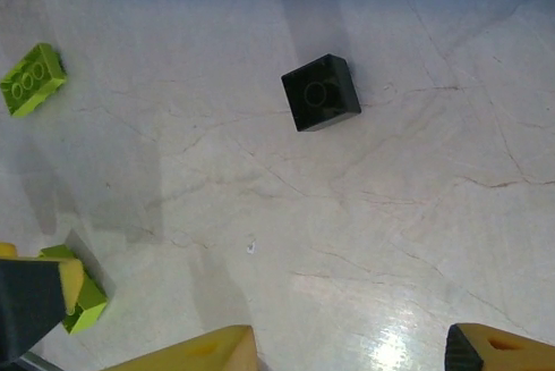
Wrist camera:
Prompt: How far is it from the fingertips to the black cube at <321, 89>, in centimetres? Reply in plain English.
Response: Distance from the claw tips to the black cube at <321, 89> is estimated at 16.2cm.

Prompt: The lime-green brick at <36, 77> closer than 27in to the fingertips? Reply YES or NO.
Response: YES

